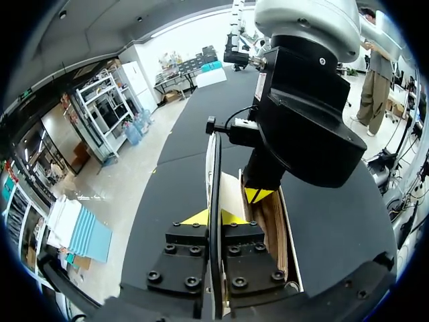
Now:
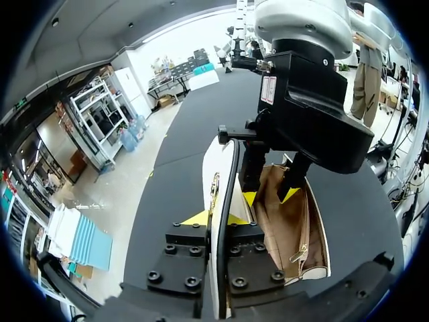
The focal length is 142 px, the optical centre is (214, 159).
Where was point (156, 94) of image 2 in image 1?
[163, 89]
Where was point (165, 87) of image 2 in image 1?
[172, 82]
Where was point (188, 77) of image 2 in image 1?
[195, 73]
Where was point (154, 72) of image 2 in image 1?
[162, 66]
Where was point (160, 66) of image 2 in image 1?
[168, 61]
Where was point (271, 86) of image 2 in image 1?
moved
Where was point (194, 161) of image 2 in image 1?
[198, 160]
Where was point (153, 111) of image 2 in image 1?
[159, 105]
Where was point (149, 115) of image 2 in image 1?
[154, 109]
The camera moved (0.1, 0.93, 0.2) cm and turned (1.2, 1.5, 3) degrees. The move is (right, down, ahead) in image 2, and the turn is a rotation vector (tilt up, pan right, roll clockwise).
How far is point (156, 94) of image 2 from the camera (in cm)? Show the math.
In image 1: (163, 89)
Lens distortion: too large to triangulate
Estimated depth ≈ 461.0 cm
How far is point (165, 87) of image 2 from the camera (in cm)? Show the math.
In image 1: (172, 82)
Lens distortion: too large to triangulate
Estimated depth ≈ 451.7 cm
